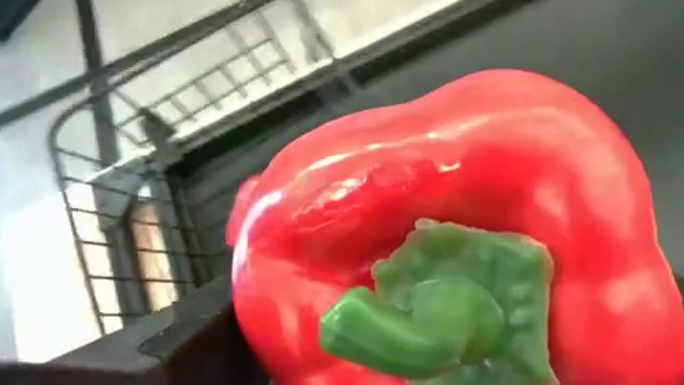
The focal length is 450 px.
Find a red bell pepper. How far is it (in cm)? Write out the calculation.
Location: (483, 200)
Edges: (233, 251), (662, 251)
Size in pixels = 662 - 233 = 429 px
Physical size ≈ 7.0 cm
Depth = focal length * physical size / size in pixels = 450 * 7.0 / 429 = 7.3 cm
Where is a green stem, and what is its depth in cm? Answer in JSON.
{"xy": [435, 310], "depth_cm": 6.6}
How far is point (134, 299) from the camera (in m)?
0.403
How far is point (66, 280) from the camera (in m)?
0.431
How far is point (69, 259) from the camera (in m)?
0.438
